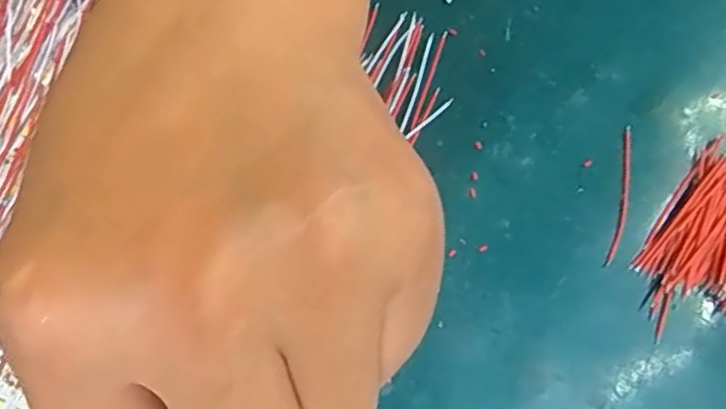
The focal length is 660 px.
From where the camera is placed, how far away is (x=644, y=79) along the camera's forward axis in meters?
0.21

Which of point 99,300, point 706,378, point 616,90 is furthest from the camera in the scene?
point 616,90

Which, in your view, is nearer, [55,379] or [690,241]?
[55,379]

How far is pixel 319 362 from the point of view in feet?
0.36

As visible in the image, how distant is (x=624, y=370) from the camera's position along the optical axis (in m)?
0.18

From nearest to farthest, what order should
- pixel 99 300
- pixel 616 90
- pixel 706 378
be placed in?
1. pixel 99 300
2. pixel 706 378
3. pixel 616 90

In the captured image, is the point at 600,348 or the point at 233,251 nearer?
the point at 233,251

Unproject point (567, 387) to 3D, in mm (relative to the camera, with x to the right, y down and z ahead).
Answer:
(57, 51, 182)

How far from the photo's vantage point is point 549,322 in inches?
7.37

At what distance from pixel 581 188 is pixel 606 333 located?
4.3 cm

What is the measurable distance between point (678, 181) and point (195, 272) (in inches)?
6.20

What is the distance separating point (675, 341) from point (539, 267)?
42 mm

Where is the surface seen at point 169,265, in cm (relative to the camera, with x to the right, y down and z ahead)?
(-2.9, 0.9, 9.8)

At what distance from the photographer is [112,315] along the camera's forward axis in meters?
0.10

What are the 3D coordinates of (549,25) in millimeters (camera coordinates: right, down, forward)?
(61, -59, 216)

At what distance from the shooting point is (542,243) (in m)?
0.19

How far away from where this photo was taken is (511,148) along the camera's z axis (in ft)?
0.67

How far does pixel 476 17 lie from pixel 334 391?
0.476ft

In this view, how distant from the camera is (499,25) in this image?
0.708ft

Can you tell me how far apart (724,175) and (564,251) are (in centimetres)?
5.3

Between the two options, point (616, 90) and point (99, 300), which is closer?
point (99, 300)

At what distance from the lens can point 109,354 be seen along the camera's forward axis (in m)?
0.10

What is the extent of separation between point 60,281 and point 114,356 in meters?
0.01
